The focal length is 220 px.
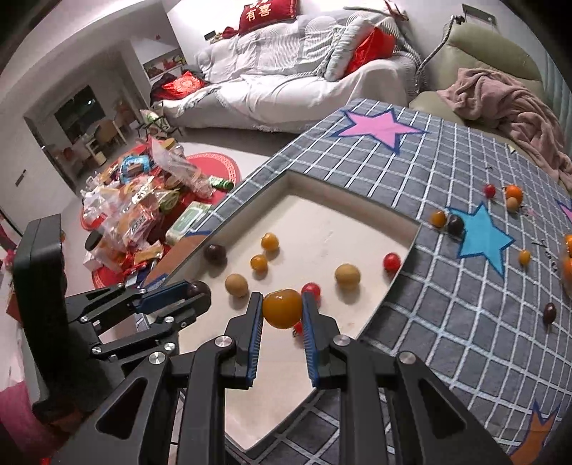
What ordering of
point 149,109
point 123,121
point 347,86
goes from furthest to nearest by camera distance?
point 123,121 → point 149,109 → point 347,86

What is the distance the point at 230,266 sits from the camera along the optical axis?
27.9 centimetres

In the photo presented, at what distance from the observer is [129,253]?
54.8cm

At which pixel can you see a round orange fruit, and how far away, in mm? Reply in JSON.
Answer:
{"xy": [282, 308], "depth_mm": 109}

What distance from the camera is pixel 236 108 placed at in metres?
1.35

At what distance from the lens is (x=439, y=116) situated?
1.762 ft

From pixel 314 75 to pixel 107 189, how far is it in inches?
52.01

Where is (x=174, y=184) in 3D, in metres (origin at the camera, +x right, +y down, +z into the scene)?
(-0.385, -0.219, 0.713)

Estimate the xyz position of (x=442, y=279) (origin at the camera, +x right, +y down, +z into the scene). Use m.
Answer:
(0.185, 0.039, 0.200)

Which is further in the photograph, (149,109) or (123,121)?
(123,121)

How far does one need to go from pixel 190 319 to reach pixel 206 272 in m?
0.13

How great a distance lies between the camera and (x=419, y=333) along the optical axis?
0.18 meters

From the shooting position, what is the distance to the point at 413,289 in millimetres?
204

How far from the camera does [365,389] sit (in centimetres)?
5.1

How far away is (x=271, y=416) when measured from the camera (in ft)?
0.54

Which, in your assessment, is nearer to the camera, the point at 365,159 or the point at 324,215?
the point at 324,215

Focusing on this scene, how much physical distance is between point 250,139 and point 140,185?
124.0cm

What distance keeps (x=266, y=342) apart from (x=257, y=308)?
128 mm
